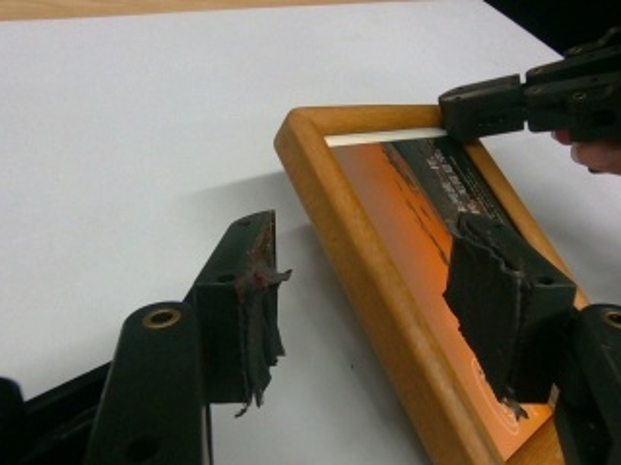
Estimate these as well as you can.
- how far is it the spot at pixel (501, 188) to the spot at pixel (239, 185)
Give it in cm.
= 14.4
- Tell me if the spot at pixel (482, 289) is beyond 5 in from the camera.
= No
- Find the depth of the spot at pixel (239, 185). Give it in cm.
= 24.3
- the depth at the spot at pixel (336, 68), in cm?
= 34.4
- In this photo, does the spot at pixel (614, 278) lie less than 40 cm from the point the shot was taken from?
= Yes
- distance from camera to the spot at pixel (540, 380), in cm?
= 7.6
